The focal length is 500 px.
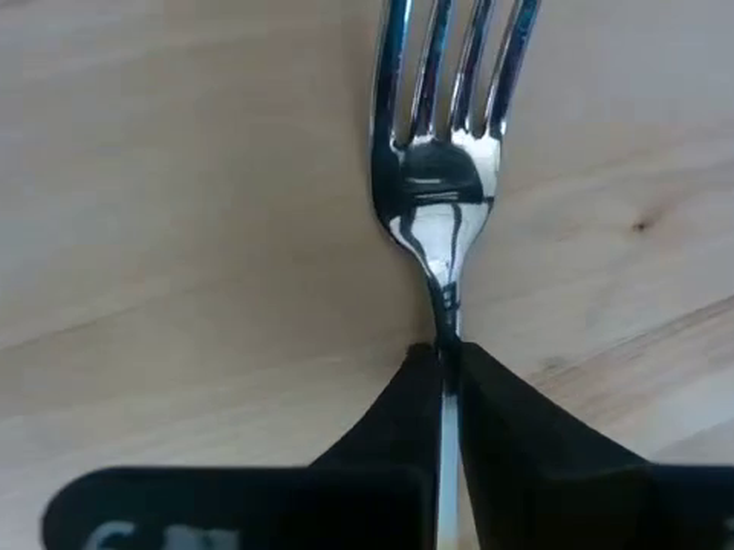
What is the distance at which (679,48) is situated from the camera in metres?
0.077

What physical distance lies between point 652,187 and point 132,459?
0.102 metres

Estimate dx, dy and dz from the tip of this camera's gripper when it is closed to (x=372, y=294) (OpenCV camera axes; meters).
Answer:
(-0.015, -0.017, -0.025)

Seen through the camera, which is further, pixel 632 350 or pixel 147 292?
pixel 632 350

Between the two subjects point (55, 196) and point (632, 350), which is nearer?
point (55, 196)

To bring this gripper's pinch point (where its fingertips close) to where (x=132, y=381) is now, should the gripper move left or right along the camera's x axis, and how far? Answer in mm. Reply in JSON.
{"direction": "left", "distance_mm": 53}

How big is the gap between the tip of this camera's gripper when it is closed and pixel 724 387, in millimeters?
68

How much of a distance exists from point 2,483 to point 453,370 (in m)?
0.076

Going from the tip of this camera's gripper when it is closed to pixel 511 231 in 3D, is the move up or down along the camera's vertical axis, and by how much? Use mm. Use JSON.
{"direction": "up", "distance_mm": 28}

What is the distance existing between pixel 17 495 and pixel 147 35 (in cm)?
7.5

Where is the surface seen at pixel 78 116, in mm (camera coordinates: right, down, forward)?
(-36, -20, 64)

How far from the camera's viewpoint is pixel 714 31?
77mm

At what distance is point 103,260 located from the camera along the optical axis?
0.071 m

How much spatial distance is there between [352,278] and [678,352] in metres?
0.075

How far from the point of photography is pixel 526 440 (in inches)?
2.46

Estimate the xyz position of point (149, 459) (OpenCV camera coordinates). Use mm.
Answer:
(-37, 31, 85)

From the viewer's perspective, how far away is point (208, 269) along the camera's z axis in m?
0.075

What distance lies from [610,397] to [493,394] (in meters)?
0.043

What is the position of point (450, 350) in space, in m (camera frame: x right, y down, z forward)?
(0.015, 0.014, 0.089)

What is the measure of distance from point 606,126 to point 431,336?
0.047 m

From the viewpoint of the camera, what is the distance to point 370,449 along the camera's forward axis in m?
0.061

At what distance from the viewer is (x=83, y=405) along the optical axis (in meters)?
0.079

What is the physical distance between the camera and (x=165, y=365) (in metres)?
0.079

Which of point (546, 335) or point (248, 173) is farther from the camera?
point (546, 335)

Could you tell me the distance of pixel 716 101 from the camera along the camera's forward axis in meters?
0.082
